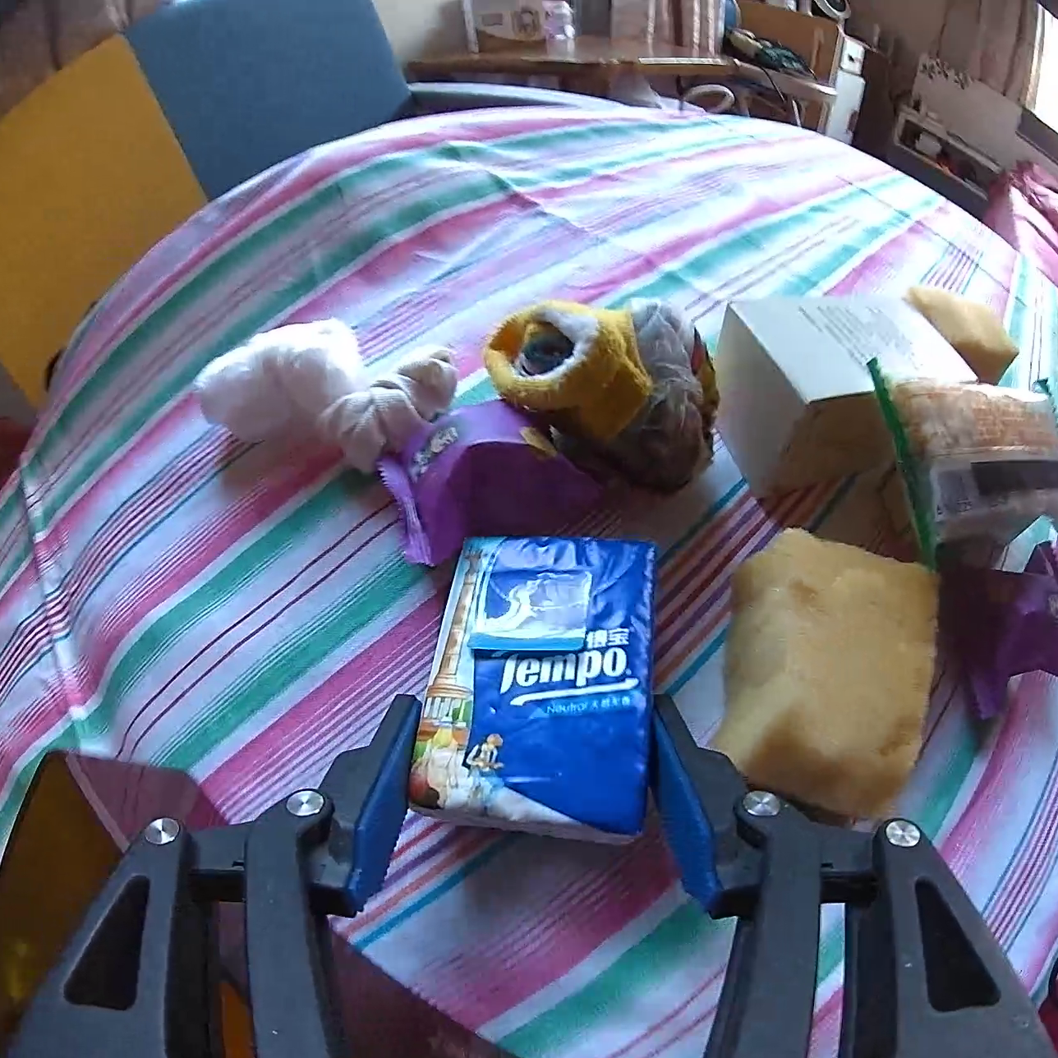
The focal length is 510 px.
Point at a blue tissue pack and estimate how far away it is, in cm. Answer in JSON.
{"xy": [535, 722], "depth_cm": 10.5}
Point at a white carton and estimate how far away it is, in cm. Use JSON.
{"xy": [799, 414], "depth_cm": 12.4}
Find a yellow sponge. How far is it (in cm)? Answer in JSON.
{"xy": [831, 629], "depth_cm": 10.9}
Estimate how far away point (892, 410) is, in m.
0.11
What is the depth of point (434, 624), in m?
0.15
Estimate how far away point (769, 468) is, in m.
0.15
